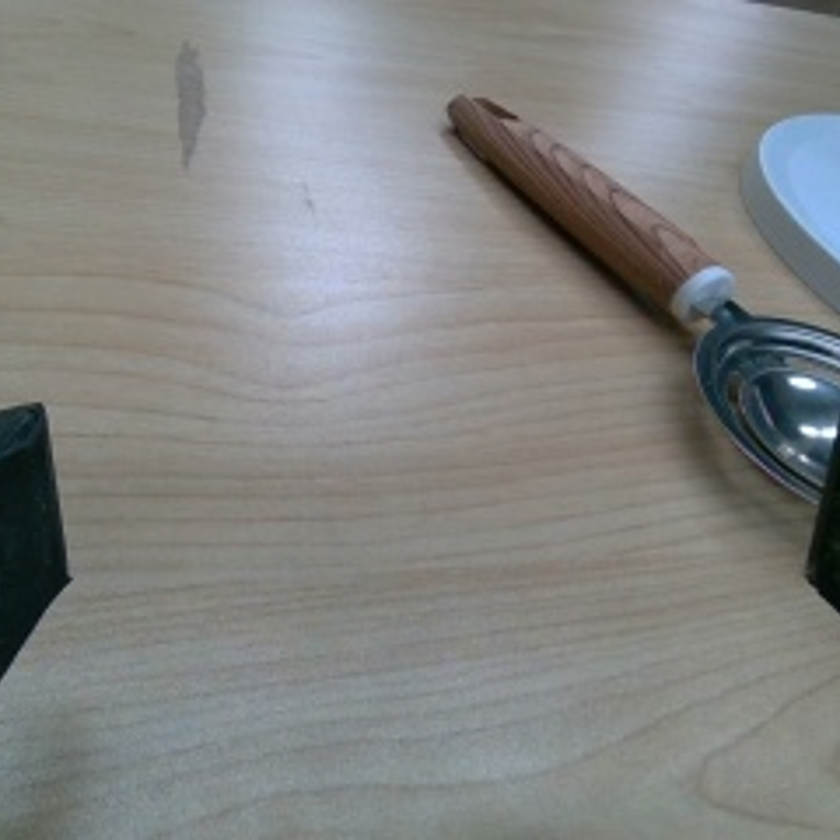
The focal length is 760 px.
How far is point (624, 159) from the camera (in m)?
0.288
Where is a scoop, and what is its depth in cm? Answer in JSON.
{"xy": [785, 376], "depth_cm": 18.9}
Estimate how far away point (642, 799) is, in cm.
12.0
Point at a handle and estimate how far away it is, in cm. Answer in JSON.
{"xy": [621, 232], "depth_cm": 21.5}
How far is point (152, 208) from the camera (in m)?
0.204
